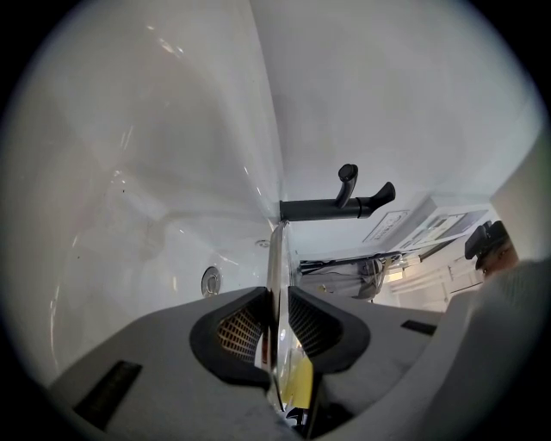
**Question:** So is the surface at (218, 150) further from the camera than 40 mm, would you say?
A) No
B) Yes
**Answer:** B

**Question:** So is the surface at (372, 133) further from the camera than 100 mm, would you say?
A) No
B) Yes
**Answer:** B

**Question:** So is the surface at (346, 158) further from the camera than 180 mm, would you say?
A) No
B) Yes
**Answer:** B

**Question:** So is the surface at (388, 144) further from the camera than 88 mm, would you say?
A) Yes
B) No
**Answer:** A

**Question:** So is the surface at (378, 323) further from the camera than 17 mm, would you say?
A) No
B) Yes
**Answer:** B

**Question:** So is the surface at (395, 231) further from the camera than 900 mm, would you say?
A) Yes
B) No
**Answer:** B

